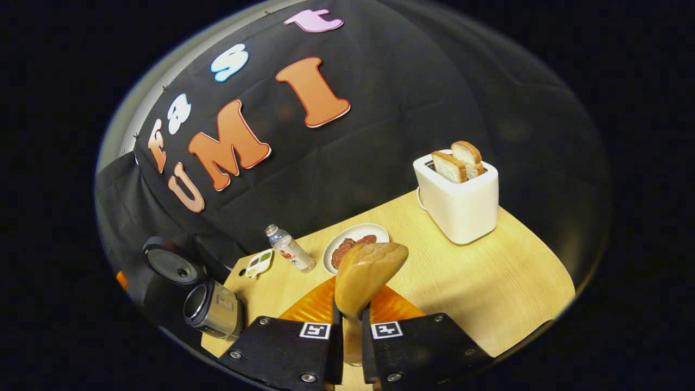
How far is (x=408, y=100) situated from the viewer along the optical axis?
46.1 cm

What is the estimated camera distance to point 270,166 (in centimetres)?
58.7

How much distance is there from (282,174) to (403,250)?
598mm

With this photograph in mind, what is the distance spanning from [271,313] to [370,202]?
0.559 meters

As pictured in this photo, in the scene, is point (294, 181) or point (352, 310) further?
point (294, 181)

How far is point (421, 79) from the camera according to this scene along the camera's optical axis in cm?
41.1

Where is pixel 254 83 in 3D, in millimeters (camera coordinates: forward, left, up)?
(420, 339, 471)

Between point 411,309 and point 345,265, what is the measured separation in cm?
5.7

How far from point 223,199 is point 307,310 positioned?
803 mm

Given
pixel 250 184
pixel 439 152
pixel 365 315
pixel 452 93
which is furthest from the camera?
pixel 250 184

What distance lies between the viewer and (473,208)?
9.58 inches

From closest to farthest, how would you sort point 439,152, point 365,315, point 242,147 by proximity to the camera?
1. point 365,315
2. point 439,152
3. point 242,147

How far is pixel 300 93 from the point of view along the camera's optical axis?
0.457 m

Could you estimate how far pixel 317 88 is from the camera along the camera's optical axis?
1.480 ft

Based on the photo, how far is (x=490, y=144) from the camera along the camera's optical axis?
486 mm

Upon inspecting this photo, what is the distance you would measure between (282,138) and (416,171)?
449mm

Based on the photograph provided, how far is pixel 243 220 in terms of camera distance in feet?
2.342

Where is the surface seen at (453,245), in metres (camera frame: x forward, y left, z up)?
(0.322, -0.233, -0.118)

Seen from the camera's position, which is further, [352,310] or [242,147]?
[242,147]

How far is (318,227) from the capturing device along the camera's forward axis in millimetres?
721

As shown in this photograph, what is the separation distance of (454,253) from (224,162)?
2.754 ft

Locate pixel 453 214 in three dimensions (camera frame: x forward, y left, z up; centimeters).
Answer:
(27.0, -18.7, -3.4)

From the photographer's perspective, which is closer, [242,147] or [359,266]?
[359,266]
